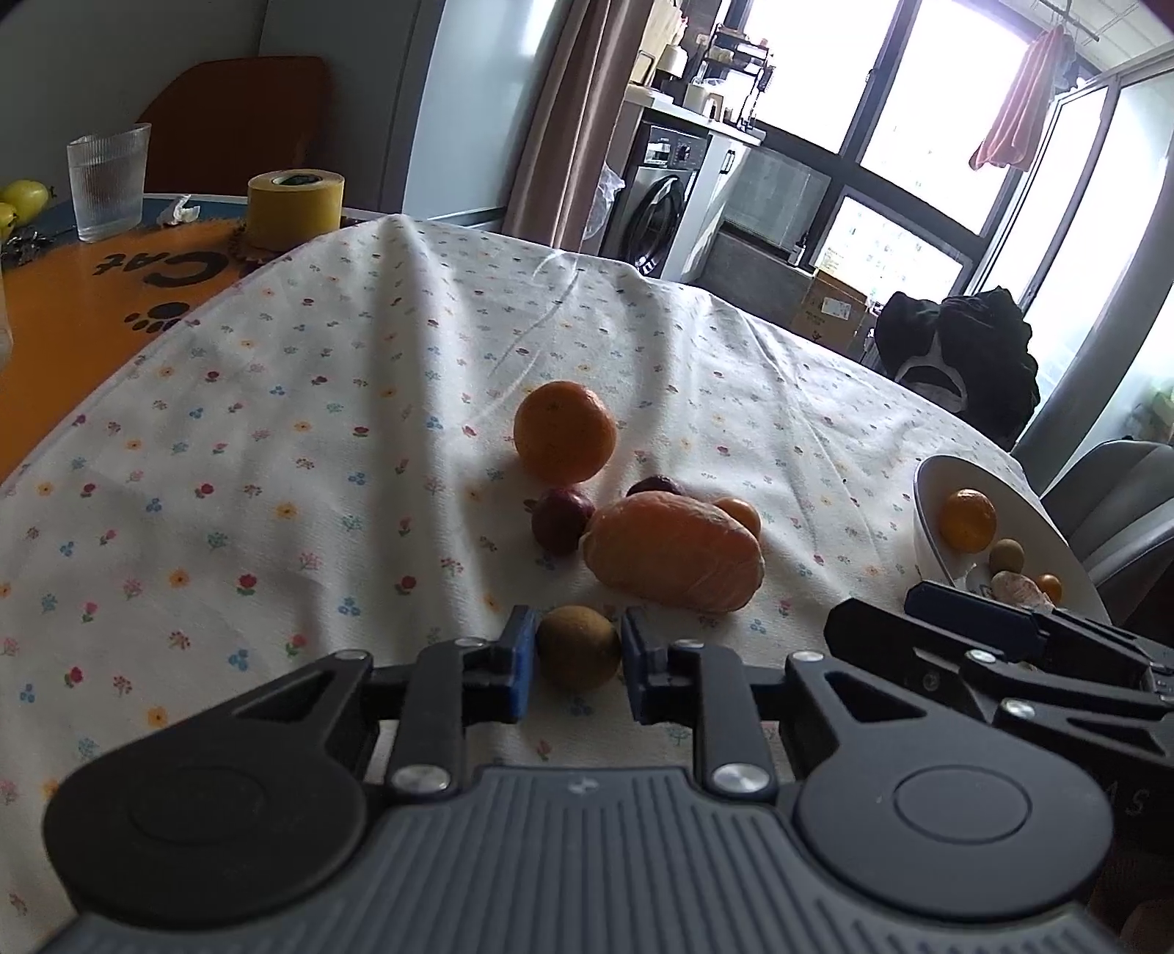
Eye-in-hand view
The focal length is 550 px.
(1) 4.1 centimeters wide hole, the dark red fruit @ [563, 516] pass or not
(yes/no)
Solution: Yes.
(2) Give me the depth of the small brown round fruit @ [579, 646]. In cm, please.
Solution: Looks like 13.1 centimeters.
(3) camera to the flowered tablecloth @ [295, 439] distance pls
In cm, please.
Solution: I'd estimate 20.4 centimeters.
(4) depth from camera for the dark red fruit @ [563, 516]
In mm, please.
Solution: Somewhere near 195 millimeters.
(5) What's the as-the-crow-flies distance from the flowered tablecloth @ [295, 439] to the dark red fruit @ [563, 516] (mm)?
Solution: That's roughly 117 millimeters.
